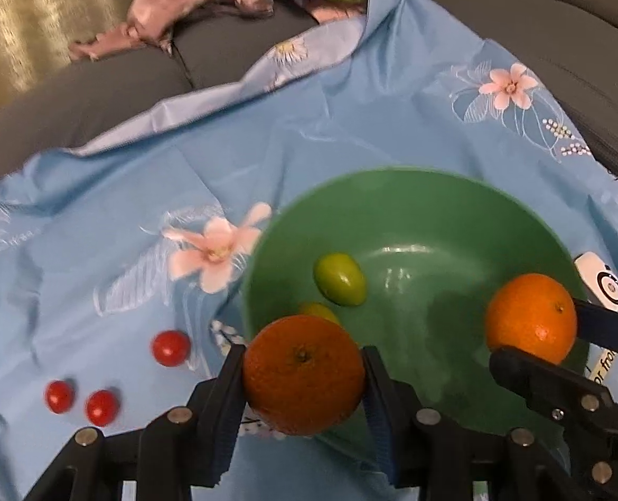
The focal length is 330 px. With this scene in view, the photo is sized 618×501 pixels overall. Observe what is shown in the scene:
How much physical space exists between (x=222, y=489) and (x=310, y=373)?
0.470 ft

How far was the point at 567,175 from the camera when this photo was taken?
326 millimetres

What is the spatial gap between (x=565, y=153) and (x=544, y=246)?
0.331 meters

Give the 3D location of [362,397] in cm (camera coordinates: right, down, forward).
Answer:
(1.7, 4.8, 9.6)

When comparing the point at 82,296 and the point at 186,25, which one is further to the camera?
the point at 186,25

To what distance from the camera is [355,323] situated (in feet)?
0.755

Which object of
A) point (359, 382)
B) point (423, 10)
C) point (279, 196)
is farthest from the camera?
point (423, 10)

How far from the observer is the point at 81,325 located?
227mm

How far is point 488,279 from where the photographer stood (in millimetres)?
229

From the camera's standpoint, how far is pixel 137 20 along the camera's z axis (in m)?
0.392

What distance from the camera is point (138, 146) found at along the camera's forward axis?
17.31 inches

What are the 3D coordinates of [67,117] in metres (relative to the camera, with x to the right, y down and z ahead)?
(-0.373, -0.215, 0.369)

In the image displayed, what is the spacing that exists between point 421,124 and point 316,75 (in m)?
0.190

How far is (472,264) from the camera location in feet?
0.785

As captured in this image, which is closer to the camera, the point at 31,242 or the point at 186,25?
the point at 31,242

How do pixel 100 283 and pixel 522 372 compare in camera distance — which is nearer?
pixel 522 372

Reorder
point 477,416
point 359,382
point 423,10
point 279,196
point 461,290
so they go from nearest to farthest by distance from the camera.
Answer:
point 359,382 < point 477,416 < point 461,290 < point 279,196 < point 423,10

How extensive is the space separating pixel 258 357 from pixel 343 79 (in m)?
0.511

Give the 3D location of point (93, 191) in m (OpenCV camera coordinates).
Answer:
(-0.327, -0.096, 0.411)

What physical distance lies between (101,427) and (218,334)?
130 millimetres

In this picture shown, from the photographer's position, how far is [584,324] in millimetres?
108

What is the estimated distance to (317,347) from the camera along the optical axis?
93 mm

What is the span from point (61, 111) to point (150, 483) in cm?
54.5
